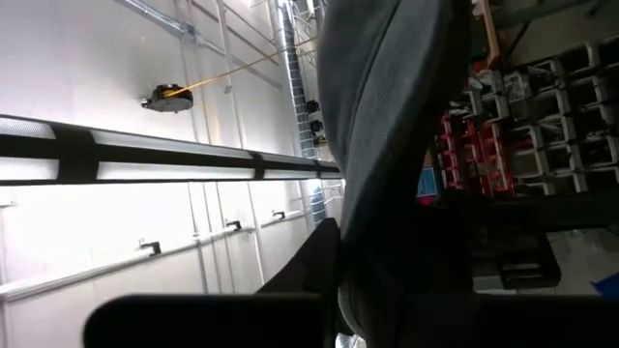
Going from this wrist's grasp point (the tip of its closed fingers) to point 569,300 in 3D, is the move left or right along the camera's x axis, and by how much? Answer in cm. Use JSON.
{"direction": "right", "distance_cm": 1.8}

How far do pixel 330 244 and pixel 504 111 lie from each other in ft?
6.955

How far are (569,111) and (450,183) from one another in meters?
0.727

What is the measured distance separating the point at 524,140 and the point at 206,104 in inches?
102.65

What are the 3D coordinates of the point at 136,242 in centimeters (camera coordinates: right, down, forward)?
(-117.9, 45.1, 209.9)

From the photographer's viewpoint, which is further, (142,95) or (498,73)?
(142,95)

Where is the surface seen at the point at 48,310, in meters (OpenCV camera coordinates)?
(-1.368, 0.706, 1.612)

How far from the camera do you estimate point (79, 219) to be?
71.19 inches

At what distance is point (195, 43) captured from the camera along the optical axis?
306.0 cm

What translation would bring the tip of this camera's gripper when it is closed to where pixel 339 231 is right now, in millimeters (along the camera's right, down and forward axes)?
(-2, -2, -17)

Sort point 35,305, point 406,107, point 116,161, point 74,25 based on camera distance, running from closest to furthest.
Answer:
point 406,107 < point 116,161 < point 35,305 < point 74,25

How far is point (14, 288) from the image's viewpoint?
1504mm

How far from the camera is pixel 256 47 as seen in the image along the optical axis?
13.377 ft

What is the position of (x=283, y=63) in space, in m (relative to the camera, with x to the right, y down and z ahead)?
(-0.380, -1.581, 4.385)

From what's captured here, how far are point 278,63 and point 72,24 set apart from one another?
271.8cm

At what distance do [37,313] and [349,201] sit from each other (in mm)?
2150

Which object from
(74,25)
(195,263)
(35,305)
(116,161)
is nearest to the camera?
(116,161)

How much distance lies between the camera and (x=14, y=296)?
4.935 ft

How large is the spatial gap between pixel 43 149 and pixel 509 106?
2.219 m

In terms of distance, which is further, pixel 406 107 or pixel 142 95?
pixel 142 95

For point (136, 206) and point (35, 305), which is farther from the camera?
point (136, 206)

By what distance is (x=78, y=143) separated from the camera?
1.084 m

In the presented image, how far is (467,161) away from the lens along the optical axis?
1960mm

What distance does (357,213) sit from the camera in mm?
93

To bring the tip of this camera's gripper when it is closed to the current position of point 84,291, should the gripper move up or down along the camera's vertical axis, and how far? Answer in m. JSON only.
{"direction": "down", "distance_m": 0.646}

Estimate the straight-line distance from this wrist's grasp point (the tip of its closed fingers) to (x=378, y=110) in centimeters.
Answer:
4.2

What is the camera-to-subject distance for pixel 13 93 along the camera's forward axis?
1.685 m
